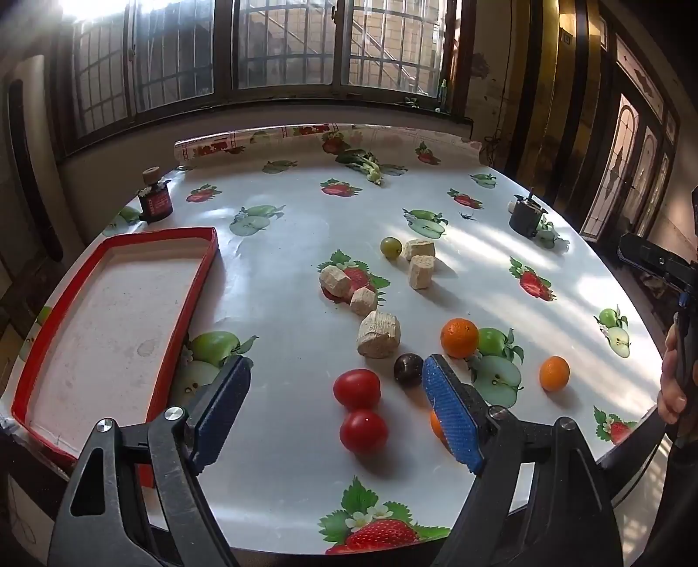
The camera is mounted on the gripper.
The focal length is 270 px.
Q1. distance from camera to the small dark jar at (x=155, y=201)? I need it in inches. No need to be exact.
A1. 15 in

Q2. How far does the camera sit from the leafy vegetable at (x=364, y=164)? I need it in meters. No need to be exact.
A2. 0.56 m

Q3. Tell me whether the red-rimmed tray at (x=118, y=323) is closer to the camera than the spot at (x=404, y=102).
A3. Yes

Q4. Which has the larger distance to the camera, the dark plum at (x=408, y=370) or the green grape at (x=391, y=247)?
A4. The green grape

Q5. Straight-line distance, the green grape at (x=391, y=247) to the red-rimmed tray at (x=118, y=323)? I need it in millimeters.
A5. 332 mm

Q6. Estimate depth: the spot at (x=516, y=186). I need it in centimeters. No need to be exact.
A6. 54 cm

